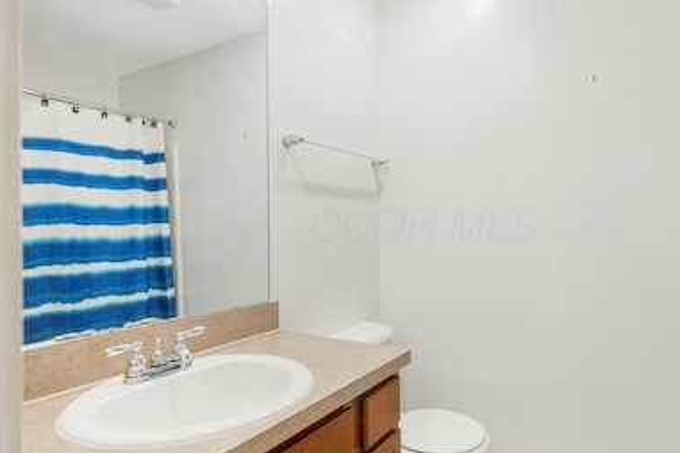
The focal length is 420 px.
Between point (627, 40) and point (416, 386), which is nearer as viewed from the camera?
point (627, 40)

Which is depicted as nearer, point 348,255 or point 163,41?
point 163,41

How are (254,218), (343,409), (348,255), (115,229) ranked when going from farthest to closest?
(348,255) > (254,218) > (115,229) > (343,409)

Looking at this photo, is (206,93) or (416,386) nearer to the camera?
(206,93)

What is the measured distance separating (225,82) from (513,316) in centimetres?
146

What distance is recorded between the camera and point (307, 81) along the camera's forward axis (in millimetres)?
1794

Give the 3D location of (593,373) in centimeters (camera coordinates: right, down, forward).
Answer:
(104, 61, 155)

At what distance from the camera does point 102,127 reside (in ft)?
4.17

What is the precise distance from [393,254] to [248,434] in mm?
1392

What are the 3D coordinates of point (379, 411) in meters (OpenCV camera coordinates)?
(0.12, 0.51, 1.17)

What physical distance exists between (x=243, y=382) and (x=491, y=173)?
1284 mm

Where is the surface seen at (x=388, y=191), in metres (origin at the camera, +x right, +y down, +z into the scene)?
(0.27, -0.18, 2.15)

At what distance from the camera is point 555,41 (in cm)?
162

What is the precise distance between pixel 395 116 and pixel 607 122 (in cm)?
99

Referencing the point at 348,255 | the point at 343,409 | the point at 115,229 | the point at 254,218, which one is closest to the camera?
the point at 343,409

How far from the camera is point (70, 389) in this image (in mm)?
1164

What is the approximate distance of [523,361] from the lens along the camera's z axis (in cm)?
173

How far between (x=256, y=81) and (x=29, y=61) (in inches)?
25.2

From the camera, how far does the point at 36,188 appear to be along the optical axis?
1.16 meters

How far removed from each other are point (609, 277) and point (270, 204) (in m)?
1.36

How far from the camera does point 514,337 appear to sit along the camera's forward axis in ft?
5.74

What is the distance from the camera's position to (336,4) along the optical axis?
6.31 ft

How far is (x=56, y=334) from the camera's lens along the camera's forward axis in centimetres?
118
